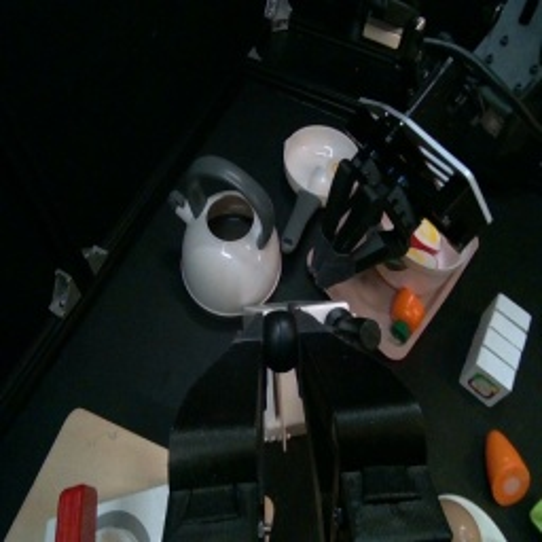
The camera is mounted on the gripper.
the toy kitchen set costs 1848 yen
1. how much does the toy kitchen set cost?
1848 yen
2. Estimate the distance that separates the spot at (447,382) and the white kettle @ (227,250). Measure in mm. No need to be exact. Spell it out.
Two hundred sixty-seven millimetres.
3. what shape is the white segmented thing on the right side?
a long rectangular block
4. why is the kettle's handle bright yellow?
it isn't yellow, the kettle's handle is dark grey.
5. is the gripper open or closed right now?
it looks nearly closed, with just a narrow gap between the fingers.
